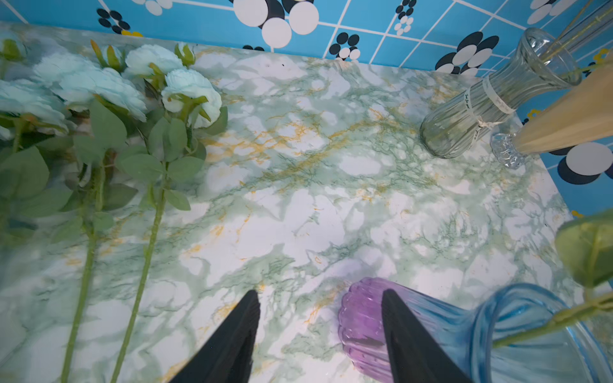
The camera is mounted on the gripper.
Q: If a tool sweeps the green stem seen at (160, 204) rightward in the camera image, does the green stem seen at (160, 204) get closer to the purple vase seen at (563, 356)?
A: Yes
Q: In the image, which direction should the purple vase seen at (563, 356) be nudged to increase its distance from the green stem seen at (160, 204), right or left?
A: Right
